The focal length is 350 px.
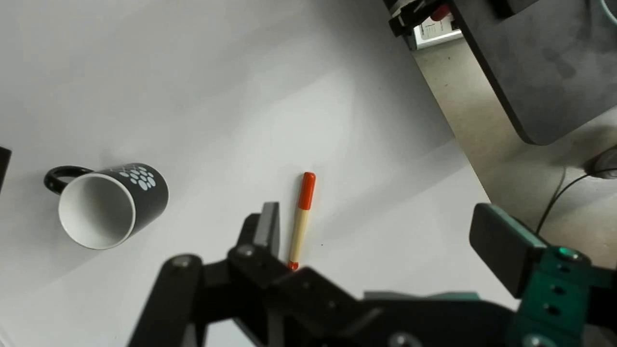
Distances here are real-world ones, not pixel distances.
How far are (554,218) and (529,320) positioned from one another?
62.97 inches

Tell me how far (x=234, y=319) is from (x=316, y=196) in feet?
1.201

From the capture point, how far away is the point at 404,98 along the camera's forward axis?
18.64 inches

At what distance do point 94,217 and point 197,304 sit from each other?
392 mm

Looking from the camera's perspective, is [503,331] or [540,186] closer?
[503,331]

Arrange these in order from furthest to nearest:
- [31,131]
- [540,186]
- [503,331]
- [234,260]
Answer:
1. [540,186]
2. [31,131]
3. [234,260]
4. [503,331]

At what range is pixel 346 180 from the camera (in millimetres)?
480

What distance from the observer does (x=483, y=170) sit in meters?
1.371

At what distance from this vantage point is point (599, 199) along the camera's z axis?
1378mm

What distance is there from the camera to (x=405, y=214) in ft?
1.562

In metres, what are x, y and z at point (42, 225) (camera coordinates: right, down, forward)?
(-0.361, 0.071, 0.481)

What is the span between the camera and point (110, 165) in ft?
1.578

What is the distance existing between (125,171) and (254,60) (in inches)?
8.39

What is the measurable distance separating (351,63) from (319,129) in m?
0.097

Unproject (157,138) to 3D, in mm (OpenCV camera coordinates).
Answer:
(-203, -48, 478)

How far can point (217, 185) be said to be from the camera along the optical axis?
0.480 m

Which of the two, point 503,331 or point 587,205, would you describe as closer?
point 503,331

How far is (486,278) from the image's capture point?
479 millimetres

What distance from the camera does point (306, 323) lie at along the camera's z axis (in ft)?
0.278

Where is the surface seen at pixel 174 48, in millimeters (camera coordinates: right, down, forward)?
(-175, -164, 465)

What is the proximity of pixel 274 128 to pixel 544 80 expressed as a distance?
31.5 centimetres

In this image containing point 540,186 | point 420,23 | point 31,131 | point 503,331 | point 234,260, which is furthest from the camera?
point 540,186
